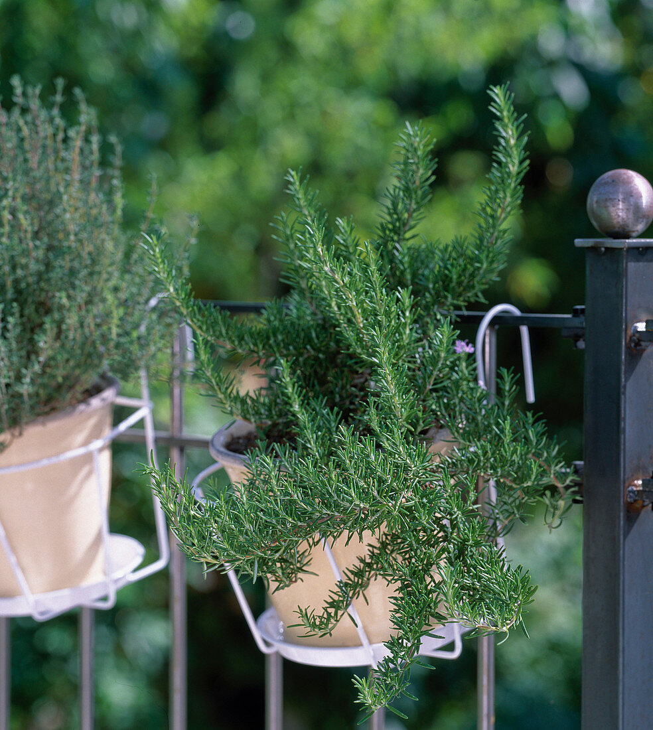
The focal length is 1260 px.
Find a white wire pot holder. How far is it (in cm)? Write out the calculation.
Position in the image: (367, 649)
Edges: (297, 661), (527, 330)
Size in the image = sqrt((527 - 297)^2 + (661 - 330)^2) = 403 px
True size: about 31.8 cm
Distance = focal length * true size / size in the image = 1260 * 31.8 / 403 = 99.4 cm
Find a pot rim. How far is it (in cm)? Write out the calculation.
Position in the image: (81, 406)
Edges: (0, 437), (119, 385)
Size in the image = sqrt((119 - 0)^2 + (437 - 385)^2) = 130 px
True size: about 11.7 cm
Distance = focal length * true size / size in the image = 1260 * 11.7 / 130 = 113.4 cm
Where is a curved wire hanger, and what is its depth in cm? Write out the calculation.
Position in the image: (523, 349)
Edges: (489, 310), (529, 402)
Size in the image = sqrt((529 - 489)^2 + (402 - 310)^2) = 100 px
True size: about 8.3 cm
Distance = focal length * true size / size in the image = 1260 * 8.3 / 100 = 104.6 cm
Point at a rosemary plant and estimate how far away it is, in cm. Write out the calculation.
Position in the image: (375, 415)
Edges: (371, 709), (406, 126)
Size in the image = sqrt((406 - 371)^2 + (709 - 126)^2) = 584 px
True size: about 42.3 cm
Distance = focal length * true size / size in the image = 1260 * 42.3 / 584 = 91.3 cm
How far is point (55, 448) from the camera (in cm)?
110.8
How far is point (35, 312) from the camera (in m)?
1.14
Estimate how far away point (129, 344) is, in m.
1.15
